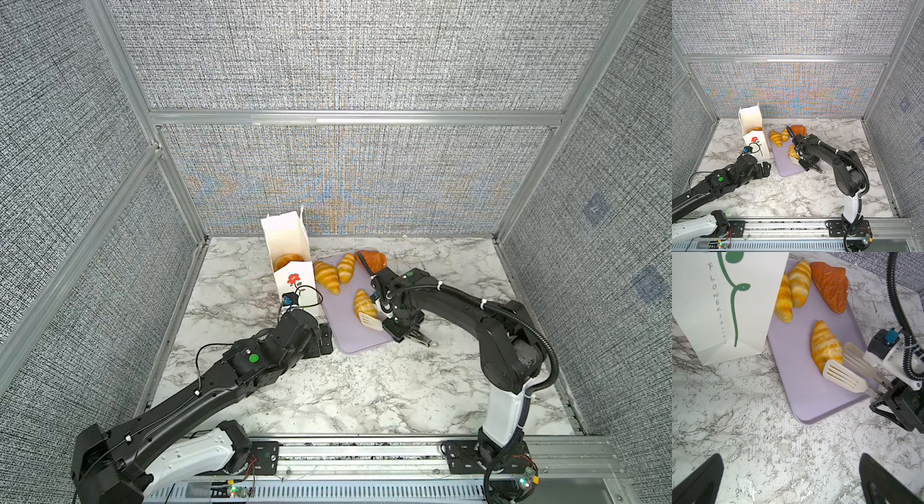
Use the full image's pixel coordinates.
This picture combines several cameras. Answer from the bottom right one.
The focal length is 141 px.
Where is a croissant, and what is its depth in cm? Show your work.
Position in the image: (825, 343)
Endpoints: (810, 350), (837, 339)
Size in the image = √((837 - 810)² + (350 - 339)²) = 29 px
Real size ≈ 6.1 cm
Depth = focal length × real size / size in the image = 141 × 6.1 / 29 = 29.7 cm
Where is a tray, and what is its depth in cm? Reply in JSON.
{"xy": [811, 402], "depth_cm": 30.4}
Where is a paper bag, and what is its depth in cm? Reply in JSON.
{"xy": [691, 295], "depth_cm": 12.9}
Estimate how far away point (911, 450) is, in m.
0.374
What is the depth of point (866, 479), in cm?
8.5
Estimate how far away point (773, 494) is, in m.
0.241
